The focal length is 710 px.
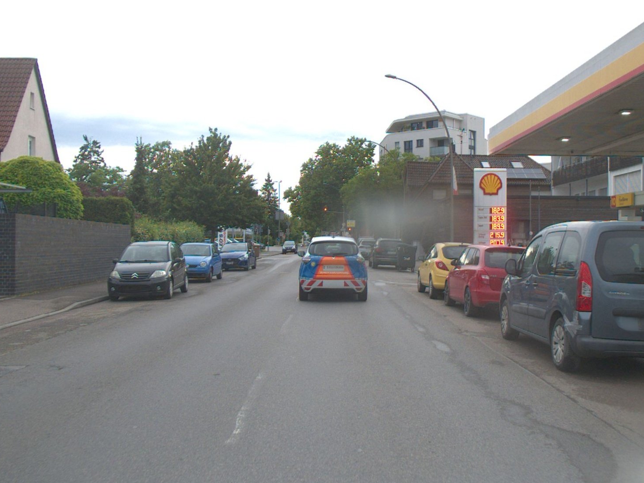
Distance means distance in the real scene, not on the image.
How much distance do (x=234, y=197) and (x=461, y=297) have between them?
36.8 m

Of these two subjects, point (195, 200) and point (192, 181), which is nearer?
point (195, 200)

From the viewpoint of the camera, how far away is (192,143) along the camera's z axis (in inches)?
2036

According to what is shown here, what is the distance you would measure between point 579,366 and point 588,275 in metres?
1.08

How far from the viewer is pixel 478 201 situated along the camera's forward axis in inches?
1461

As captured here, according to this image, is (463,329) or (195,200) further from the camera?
(195,200)

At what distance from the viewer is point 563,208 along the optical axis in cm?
3989

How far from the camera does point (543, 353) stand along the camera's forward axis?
962 cm

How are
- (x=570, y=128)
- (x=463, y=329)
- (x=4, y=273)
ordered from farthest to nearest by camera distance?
(x=570, y=128) > (x=4, y=273) > (x=463, y=329)

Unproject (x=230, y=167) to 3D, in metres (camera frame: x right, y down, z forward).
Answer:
(-6.53, -5.05, 50.91)

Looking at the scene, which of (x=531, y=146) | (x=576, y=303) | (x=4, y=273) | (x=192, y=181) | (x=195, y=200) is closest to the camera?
(x=576, y=303)

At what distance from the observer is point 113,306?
17.6m

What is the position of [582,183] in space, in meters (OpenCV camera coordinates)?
(20.18, -4.28, 54.22)

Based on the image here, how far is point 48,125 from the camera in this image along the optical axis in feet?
135

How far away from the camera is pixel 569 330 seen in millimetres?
8316

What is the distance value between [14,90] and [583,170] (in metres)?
36.8

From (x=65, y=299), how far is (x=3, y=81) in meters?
24.9

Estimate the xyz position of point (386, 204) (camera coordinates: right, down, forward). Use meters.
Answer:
(6.53, -3.57, 71.22)

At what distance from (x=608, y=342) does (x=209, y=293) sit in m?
14.8

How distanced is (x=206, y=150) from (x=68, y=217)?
29.2 m

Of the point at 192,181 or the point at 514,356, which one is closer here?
the point at 514,356

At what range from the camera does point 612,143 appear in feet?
88.6

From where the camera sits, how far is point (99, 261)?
24.4 metres
